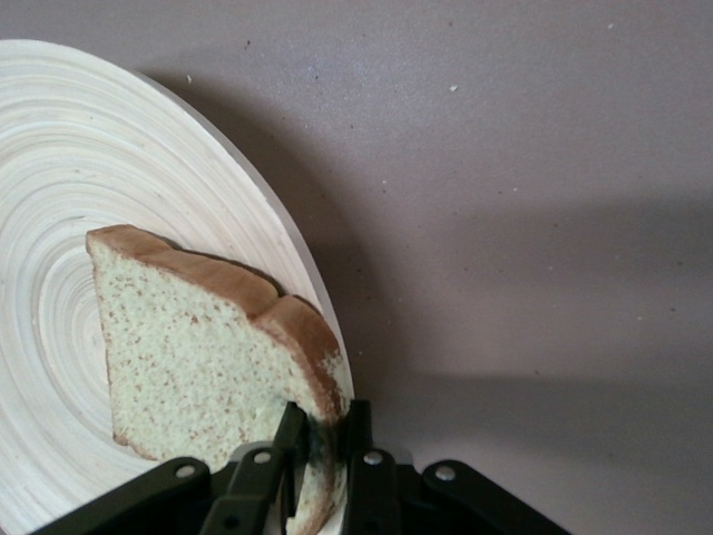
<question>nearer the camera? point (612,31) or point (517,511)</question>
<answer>point (517,511)</answer>
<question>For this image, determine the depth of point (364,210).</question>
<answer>176 mm</answer>
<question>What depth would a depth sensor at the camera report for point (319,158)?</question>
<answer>177 mm</answer>
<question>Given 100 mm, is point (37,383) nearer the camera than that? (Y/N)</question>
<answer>N</answer>
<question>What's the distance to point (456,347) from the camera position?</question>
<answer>177 mm</answer>
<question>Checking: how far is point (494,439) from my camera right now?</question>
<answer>181 mm</answer>
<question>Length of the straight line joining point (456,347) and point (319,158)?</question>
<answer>96 mm</answer>
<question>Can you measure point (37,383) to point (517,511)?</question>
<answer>272 mm</answer>
